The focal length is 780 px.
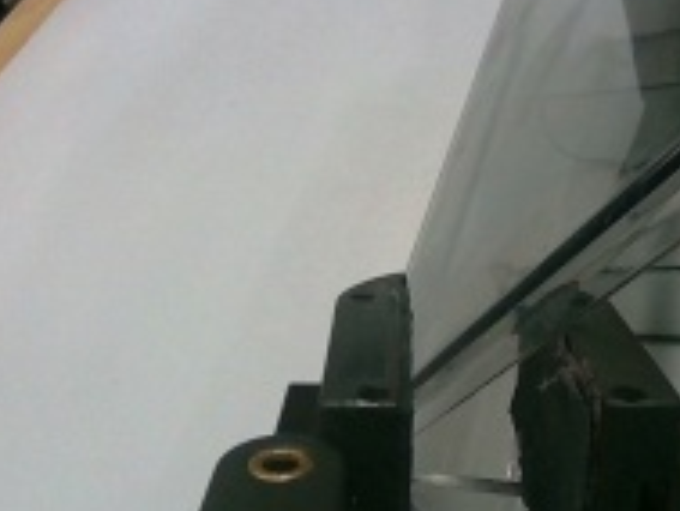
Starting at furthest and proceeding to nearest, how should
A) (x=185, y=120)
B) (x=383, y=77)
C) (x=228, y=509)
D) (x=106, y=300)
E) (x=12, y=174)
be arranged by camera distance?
(x=12, y=174) > (x=185, y=120) > (x=383, y=77) > (x=106, y=300) > (x=228, y=509)

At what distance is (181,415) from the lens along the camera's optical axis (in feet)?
0.73

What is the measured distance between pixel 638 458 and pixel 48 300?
253 mm

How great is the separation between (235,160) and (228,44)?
89 mm

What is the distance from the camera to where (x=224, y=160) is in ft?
1.00

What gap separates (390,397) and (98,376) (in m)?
0.19

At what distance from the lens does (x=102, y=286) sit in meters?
0.28

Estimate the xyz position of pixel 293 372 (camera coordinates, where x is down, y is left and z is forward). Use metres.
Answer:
(0.033, 0.013, 0.217)

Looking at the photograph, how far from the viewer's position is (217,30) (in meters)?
0.38

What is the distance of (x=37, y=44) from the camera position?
461 millimetres

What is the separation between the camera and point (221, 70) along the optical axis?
353mm

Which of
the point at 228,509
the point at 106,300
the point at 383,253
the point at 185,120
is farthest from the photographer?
the point at 185,120

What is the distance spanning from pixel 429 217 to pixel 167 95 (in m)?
0.17

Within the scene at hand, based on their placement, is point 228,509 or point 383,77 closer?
point 228,509

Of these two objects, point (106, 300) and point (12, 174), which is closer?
point (106, 300)

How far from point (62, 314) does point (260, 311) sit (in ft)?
0.27

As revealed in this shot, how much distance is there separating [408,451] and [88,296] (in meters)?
0.22

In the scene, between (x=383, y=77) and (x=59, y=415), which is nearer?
(x=59, y=415)

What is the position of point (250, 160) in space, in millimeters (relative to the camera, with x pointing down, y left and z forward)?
(-35, 33, 296)

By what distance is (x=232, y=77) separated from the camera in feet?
1.13

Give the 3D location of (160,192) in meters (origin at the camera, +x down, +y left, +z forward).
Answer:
(-0.023, 0.068, 0.306)

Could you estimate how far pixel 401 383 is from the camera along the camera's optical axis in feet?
0.27

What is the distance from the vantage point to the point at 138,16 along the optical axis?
1.413ft
